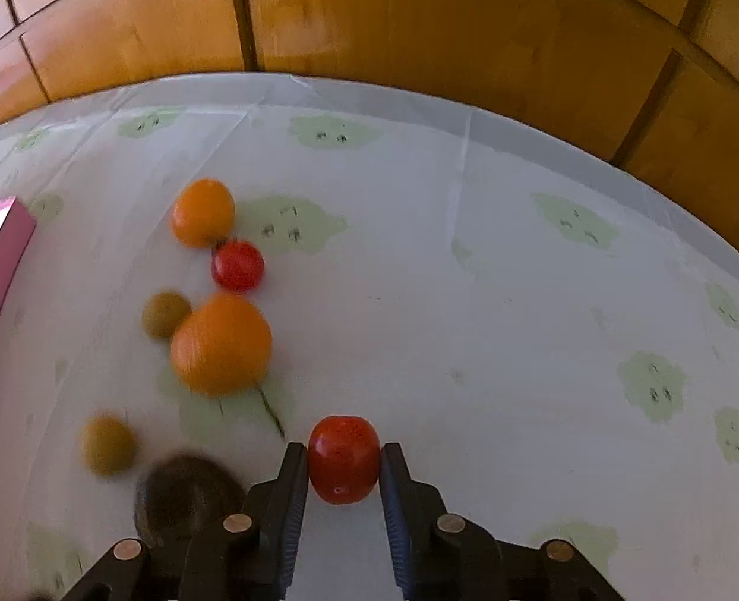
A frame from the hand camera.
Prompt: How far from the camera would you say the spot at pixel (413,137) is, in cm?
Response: It's 24.3 centimeters away.

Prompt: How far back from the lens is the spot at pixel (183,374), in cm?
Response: I'd say 12.3 centimeters.

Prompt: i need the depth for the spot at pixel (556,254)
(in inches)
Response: It's about 7.9 inches away.

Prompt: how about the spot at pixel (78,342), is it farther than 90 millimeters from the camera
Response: yes

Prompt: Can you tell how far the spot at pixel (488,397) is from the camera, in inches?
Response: Around 6.0 inches.

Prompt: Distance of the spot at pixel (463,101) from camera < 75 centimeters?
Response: yes

